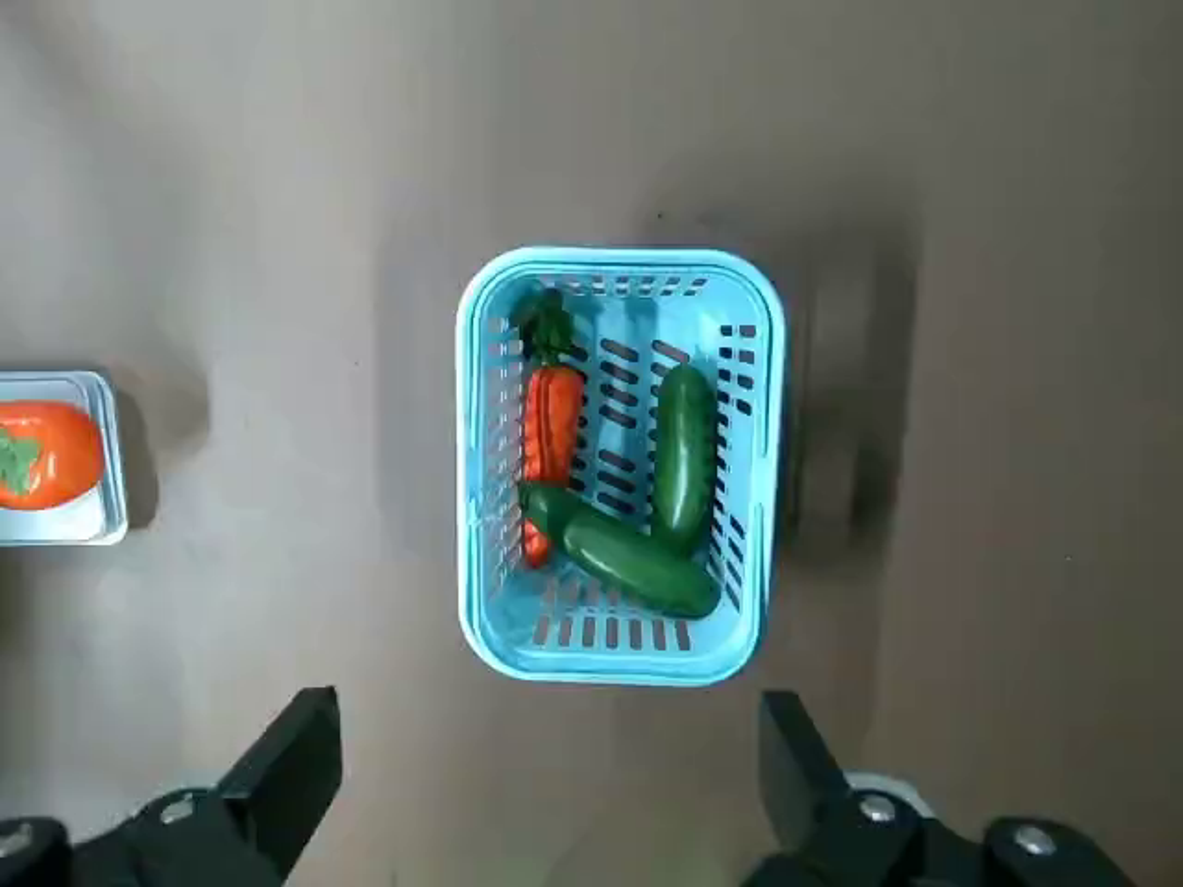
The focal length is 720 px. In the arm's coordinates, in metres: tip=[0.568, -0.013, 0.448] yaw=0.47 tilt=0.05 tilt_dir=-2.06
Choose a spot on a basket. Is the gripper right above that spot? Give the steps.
Basket: at (621, 464)
Where the gripper would land: (608, 435)
Offset right in the picture ≈ 0.012 m
Offset up in the picture ≈ -0.025 m
Picture right, in the arm's axes = (cos(yaw), sin(yaw)) = (cos(0.47), sin(0.47)) = (0.892, 0.453)
Picture up, in the arm's axes = (-sin(yaw), cos(yaw)) = (-0.453, 0.892)
Move = offset right × picture right + offset up × picture up = 0.012 × (0.892, 0.453) + (-0.025) × (-0.453, 0.892) = (0.022, -0.017) m
Goal = tip + move = (0.568, -0.013) + (0.022, -0.017) = (0.590, -0.030) m
Distance to move = √(0.022² + (-0.017)²) = 0.028 m
Lined up (within 0.02 m)? 0.028 ≥ 0.02, so no
